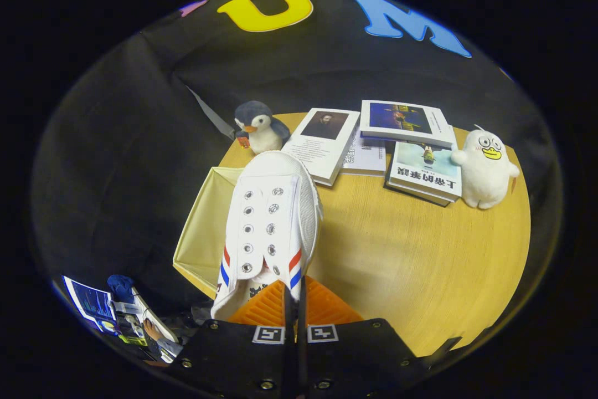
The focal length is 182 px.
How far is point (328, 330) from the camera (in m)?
0.062
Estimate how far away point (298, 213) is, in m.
0.130
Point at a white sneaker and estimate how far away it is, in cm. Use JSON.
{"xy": [272, 222], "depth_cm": 13.1}
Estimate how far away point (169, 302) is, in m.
0.881
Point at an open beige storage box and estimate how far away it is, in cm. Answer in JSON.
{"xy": [200, 238], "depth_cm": 38.5}
